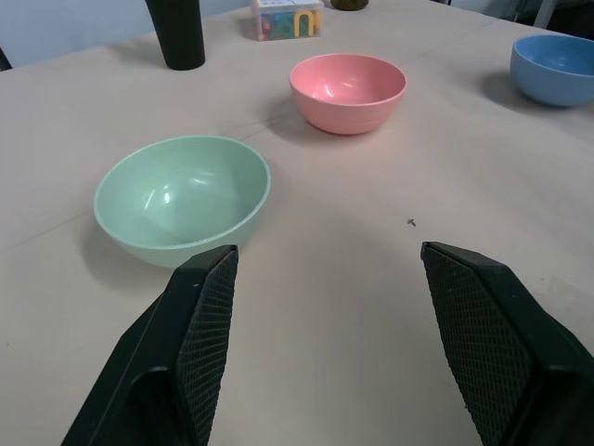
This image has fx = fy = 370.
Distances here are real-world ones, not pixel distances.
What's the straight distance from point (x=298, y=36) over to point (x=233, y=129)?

302mm.

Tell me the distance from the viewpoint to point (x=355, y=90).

454mm.

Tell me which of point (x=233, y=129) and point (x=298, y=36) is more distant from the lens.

Point (x=298, y=36).

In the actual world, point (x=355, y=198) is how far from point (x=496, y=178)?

143mm.

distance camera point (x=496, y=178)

358mm.

